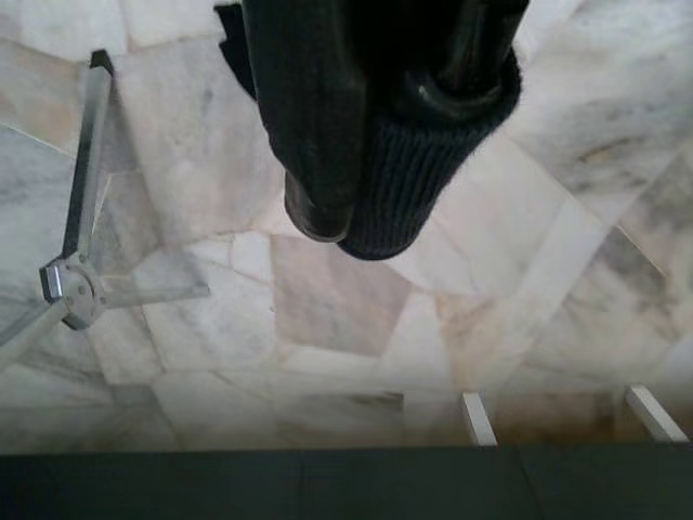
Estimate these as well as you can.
- Depth check: which is nearer the camera, pixel (x=473, y=394) or pixel (x=109, y=131)?
A: pixel (x=473, y=394)
B: pixel (x=109, y=131)
- B: pixel (x=109, y=131)
- is pixel (x=159, y=300) closer than 91 centimetres to the camera
A: Yes
B: No
- A: Yes
- Give me the depth of pixel (x=192, y=252).
A: 80.0 centimetres
B: 39.6 centimetres
- A: 80.0 centimetres
- If you stretched a string from pixel (x=192, y=252) straight to pixel (x=270, y=250), how long would it be?
A: 7.4 centimetres
B: 14.4 centimetres
C: 1.9 centimetres
D: 3.8 centimetres
- B: 14.4 centimetres
- Estimate how far from the lens pixel (x=270, y=250) is.
A: 230.2 centimetres
B: 390.3 centimetres
C: 80.1 centimetres
D: 135.8 centimetres
- C: 80.1 centimetres
- How far does the camera sit from pixel (x=409, y=210)?
A: 12.4 centimetres
B: 7.5 centimetres
- B: 7.5 centimetres
- camera to pixel (x=584, y=401) distance pls
A: 101.2 centimetres
B: 186.6 centimetres
- A: 101.2 centimetres
